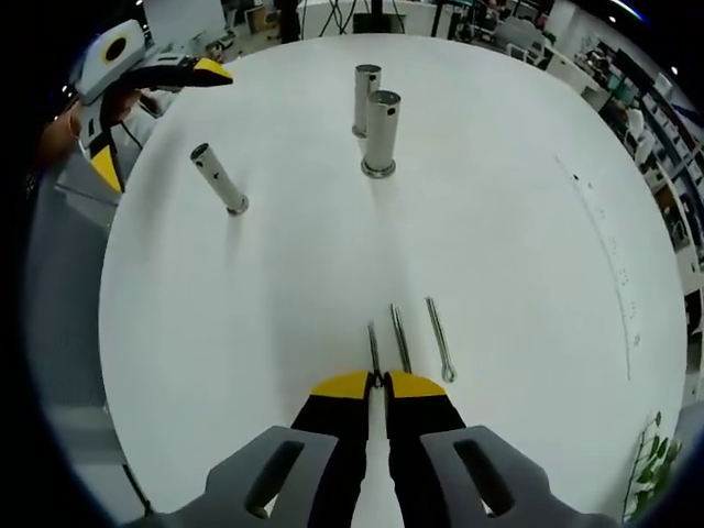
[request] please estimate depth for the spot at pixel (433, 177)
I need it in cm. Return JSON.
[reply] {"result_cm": 16.6}
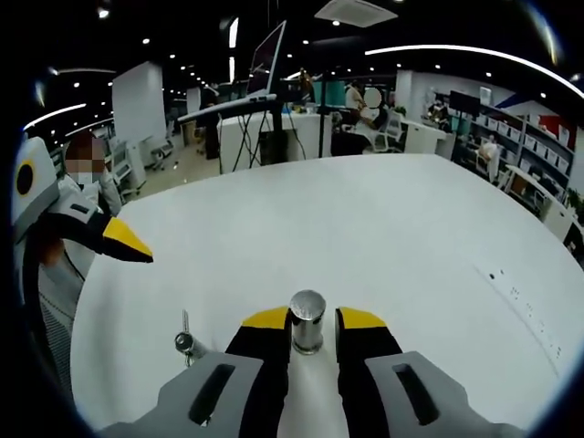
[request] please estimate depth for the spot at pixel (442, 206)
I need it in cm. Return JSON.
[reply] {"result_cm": 31.4}
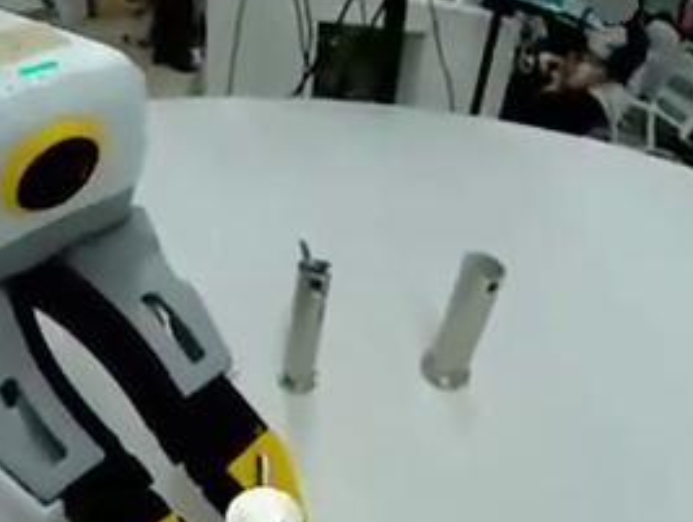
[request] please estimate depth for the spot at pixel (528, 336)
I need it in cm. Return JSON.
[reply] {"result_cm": 30.3}
